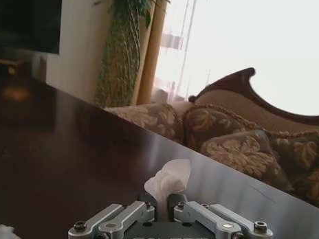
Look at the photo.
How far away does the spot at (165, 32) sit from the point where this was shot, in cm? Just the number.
260
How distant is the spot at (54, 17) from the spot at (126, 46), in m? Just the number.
0.64
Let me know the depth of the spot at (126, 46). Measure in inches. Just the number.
79
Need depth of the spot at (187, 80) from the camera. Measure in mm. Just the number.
2490
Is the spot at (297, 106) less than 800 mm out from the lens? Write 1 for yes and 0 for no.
0
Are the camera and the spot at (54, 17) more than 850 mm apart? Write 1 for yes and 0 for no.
1
